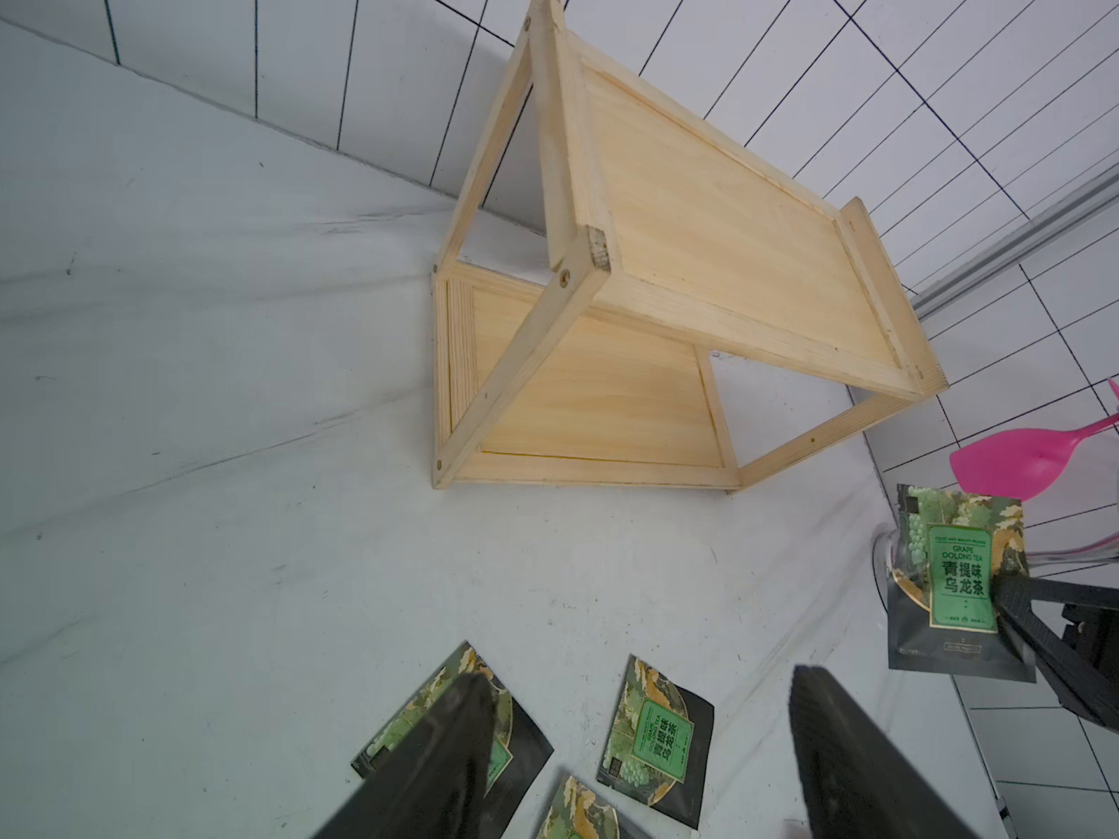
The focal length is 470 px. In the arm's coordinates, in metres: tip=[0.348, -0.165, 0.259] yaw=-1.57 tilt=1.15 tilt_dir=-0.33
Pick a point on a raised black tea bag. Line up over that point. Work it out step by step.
Raised black tea bag: at (958, 580)
Spot straight below the gripper: (373, 723)
Offset right in the picture ≈ 0.214 m
Offset up in the picture ≈ 0.056 m
Picture right, in the arm's axes = (cos(yaw), sin(yaw)) = (cos(-1.57), sin(-1.57)) = (0.001, -1.000)
Picture up, in the arm's axes = (-sin(yaw), cos(yaw)) = (1.000, 0.001)
Move = offset right * picture right + offset up * picture up = 0.214 * (0.001, -1.000) + 0.056 * (1.000, 0.001) = (0.056, -0.214) m
Goal = tip + move = (0.348, -0.165) + (0.056, -0.214) = (0.404, -0.379) m
Distance to move = sqrt(0.056^2 + (-0.214)^2) = 0.221 m
Lined up before the move (within 0.02 m)? 0.221 >= 0.02, so no
